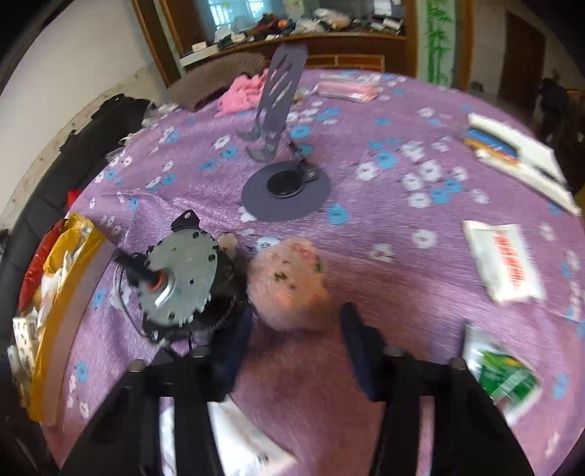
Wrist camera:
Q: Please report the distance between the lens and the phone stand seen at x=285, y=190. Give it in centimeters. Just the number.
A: 18.7
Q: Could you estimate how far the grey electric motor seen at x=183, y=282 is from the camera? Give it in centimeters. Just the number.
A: 10.5
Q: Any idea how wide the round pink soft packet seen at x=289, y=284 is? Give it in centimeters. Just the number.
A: 4.4
